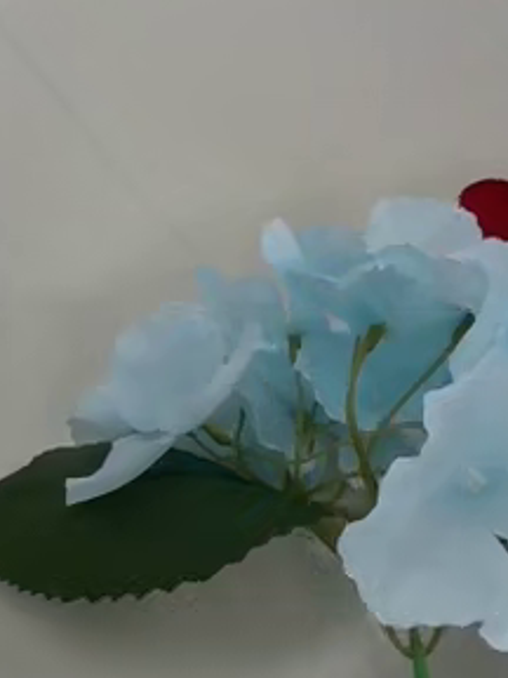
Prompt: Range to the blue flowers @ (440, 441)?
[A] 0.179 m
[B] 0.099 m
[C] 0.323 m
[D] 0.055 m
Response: A

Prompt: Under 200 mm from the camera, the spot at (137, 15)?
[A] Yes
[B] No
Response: B

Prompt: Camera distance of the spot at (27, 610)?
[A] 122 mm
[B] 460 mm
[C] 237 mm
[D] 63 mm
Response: C

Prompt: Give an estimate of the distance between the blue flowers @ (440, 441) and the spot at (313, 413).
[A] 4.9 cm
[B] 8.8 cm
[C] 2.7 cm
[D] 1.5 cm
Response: A

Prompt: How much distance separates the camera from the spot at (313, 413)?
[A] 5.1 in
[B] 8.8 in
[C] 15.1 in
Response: B

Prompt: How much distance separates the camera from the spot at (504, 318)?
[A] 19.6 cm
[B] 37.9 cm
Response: A

